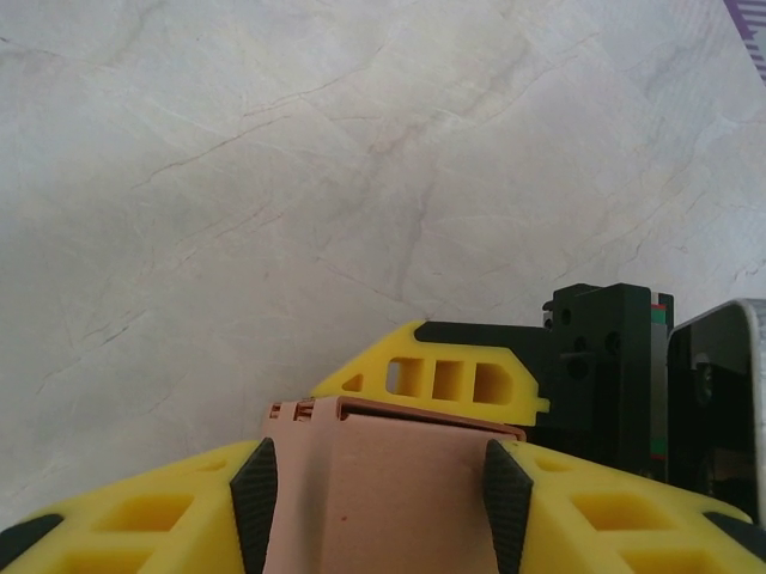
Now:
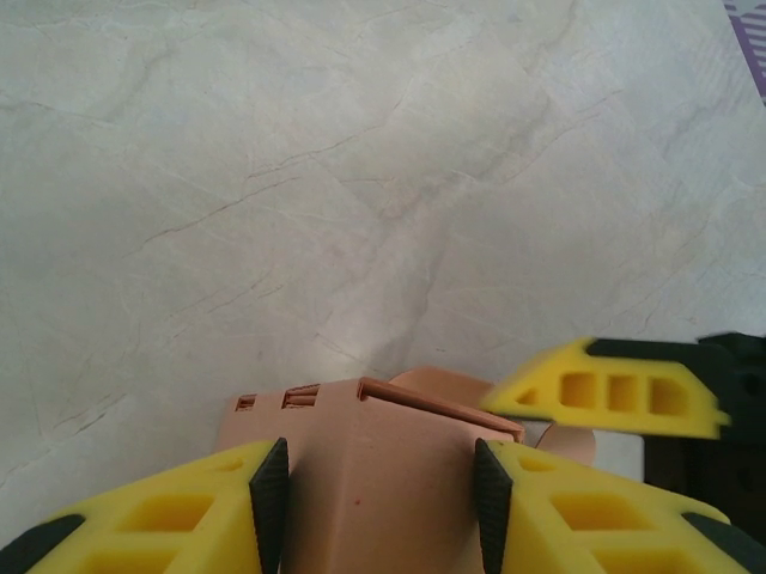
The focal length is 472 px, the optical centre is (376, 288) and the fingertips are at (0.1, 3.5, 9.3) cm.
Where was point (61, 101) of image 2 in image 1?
[65, 48]
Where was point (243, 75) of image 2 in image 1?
[232, 23]
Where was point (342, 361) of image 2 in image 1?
[344, 282]
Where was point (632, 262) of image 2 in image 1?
[619, 194]
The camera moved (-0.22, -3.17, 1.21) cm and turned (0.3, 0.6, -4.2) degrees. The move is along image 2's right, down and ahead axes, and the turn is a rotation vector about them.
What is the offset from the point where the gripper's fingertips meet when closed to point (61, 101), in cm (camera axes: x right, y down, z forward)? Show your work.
Match in image 1: (65, 48)
Lens distortion: small
Corrected for the turn = (65, 48) rotated by (-0.3, -0.6, 4.2) degrees = (77, 27)
Disparity in y = 27 - 101 = -74 px
Pixels from centre = 27 - 288 = -261 px
Depth = (focal length * move down - pixels from centre * move ahead) / disparity = (472 * (-3.17) - (-261) * 1.21) / (-74) = (-1496.24 - (-315.81)) / (-74) = -1180.43 / (-74) = 16.0 cm
Right of the camera ≈ -10.9 cm
Down from the camera ≈ -6.4 cm
Offset = (right, down, depth) - fingertips = (-10.9, -6.4, 16.0) - (0.1, 3.5, 9.3) = (-11.0, -9.9, 6.7) cm
Would the fingertips close on that exact spot? no
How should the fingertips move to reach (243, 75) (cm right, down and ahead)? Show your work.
Match in image 1: (232, 23)
Lens distortion: small
Corrected for the turn = (232, 23) rotated by (-0.3, -0.6, 4.2) degrees = (247, 15)
Disparity in y = 15 - 75 = -60 px
Pixels from centre = 15 - 288 = -273 px
Depth = (focal length * move down - pixels from centre * move ahead) / disparity = (472 * (-3.17) - (-273) * 1.21) / (-60) = (-1496.24 - (-330.33)) / (-60) = -1165.91 / (-60) = 19.4 cm
Right of the camera = (x - centre x) * depth / focal length = (243 - 376) * 19.4 / 472 = -5.5 cm
Down from the camera = (y - centre y) * depth / focal length = (75 - 288) * 19.4 / 472 = -8.8 cm
Offset = (right, down, depth) - fingertips = (-5.5, -8.8, 19.4) - (0.1, 3.5, 9.3) = (-5.6, -12.3, 10.1) cm
Would the fingertips close on that exact spot? no
